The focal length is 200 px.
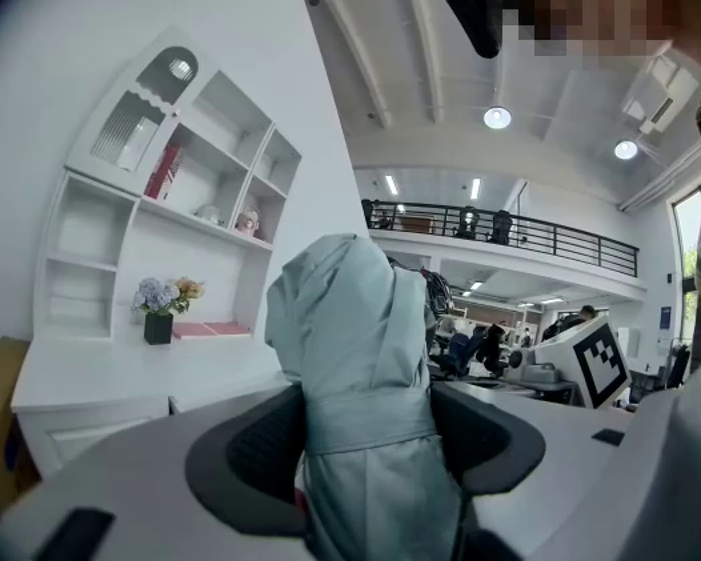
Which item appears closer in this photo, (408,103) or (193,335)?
(193,335)

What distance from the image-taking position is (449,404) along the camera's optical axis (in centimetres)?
8.1

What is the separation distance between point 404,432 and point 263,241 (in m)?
1.083

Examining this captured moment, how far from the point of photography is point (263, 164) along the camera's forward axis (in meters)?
1.133

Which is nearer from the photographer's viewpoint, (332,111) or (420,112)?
(332,111)

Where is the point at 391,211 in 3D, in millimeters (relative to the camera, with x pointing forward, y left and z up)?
(5118, -1062, 1851)

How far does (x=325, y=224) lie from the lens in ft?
6.323

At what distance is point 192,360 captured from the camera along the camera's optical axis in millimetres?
584

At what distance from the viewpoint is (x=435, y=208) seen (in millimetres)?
4670

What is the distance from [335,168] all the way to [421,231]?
336.4cm

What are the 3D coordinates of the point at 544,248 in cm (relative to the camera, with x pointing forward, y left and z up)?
(354.0, -456.2, 81.2)

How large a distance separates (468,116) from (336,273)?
640.6 cm

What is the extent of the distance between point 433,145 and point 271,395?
238.09 inches

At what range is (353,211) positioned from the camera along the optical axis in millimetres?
2408

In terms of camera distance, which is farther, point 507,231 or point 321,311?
point 507,231

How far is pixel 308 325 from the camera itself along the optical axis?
106 millimetres

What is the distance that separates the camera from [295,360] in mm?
106

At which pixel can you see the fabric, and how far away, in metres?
(357, 388), 0.091 metres
